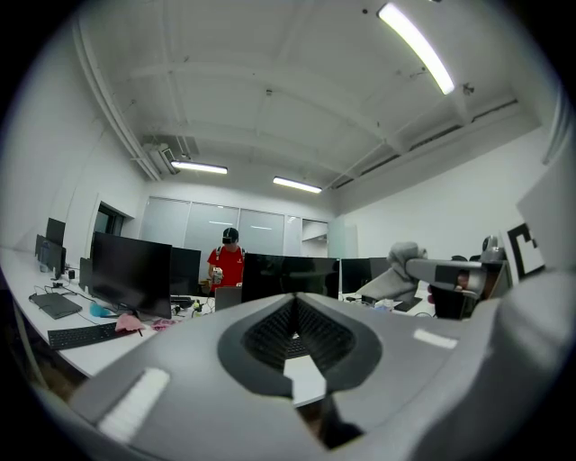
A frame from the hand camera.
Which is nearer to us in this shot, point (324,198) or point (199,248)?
Point (199,248)
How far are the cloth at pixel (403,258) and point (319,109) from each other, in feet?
Roughly 8.7 feet
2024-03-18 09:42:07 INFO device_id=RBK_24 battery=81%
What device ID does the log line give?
The device ID in the log line is RBK_24.
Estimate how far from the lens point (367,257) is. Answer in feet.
Roughly 9.6 feet
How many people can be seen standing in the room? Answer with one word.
One
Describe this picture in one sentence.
A wide-angle view past a grey gripper shows a white office with desks, black monitors, keyboards and a person in a red top standing at the back.
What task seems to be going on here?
A person wearing dark headgear seems to be standing and working among the desks, but the exact task isn't clear.
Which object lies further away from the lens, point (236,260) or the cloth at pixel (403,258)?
Point (236,260)
